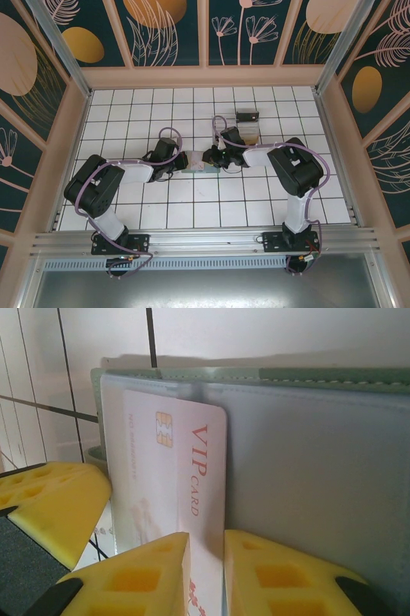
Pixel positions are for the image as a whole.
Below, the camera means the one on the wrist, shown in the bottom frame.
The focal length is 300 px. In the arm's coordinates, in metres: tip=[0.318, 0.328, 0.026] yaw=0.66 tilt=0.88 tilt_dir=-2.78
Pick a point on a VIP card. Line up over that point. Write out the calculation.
VIP card: pixel (174, 469)
Going straight down, the gripper lands at: (211, 544)
Gap right in the picture ≈ -0.017 m
Gap up in the picture ≈ 0.021 m
Picture right, in the arm's axes = (cos(yaw), sin(yaw)) = (cos(0.66), sin(0.66)) = (0.790, 0.613)
Picture up, in the arm's axes = (-sin(yaw), cos(yaw)) = (-0.613, 0.790)
Move = gap right * picture right + gap up * picture up = -0.017 * (0.790, 0.613) + 0.021 * (-0.613, 0.790) = (-0.026, 0.006) m
New position = tip + move = (0.318, 0.328) + (-0.026, 0.006) = (0.292, 0.334) m
Length of the move = sqrt((-0.026)^2 + 0.006^2) = 0.027 m
Lined up before the move (within 0.02 m)? 0.027 >= 0.02, so no
